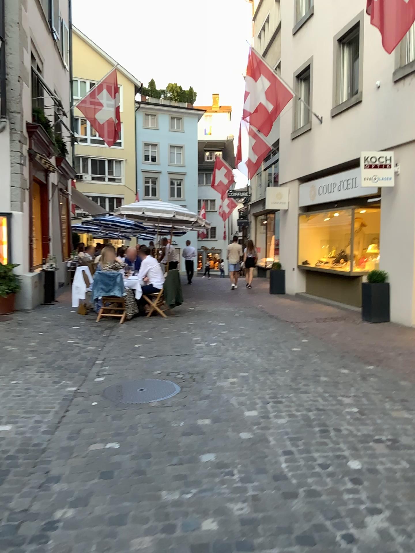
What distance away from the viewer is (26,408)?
3.75 meters

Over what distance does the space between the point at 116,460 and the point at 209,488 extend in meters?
0.68

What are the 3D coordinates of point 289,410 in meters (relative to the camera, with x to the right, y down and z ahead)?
(0.68, 1.15, 3.76)

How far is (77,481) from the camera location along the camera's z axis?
8.69 feet

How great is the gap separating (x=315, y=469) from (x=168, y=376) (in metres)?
2.15

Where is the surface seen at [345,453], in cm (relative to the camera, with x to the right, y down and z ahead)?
(91, 120, 300)

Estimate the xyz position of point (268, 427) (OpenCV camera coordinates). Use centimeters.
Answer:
(46, 117, 340)

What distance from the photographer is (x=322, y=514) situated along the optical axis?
7.61ft

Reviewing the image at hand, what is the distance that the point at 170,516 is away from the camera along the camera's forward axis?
231 centimetres

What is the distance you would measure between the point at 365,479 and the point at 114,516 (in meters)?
1.43

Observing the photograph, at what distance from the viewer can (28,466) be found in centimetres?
282

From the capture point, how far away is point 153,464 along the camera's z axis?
2.84 meters

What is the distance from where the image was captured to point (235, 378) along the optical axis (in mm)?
4598

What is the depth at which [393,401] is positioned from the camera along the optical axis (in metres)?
4.05

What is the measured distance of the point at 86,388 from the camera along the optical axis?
425 centimetres
